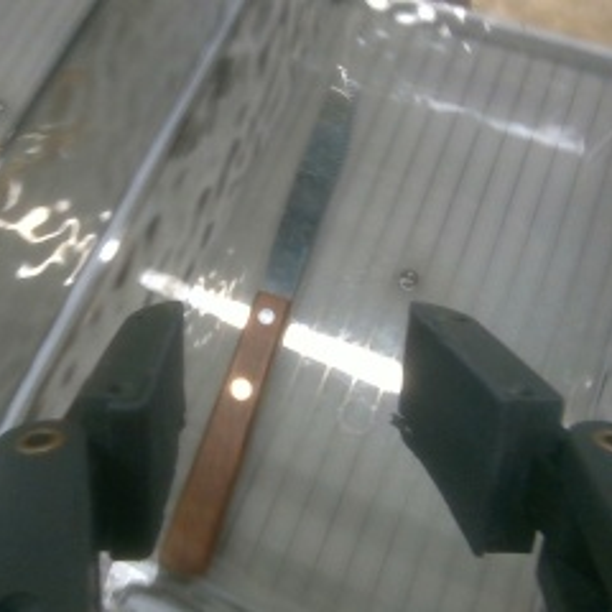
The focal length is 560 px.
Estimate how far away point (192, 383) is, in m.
0.206
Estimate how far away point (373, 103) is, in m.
0.234
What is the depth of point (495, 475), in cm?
7.3
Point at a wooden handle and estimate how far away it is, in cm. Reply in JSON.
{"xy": [189, 541], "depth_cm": 18.8}
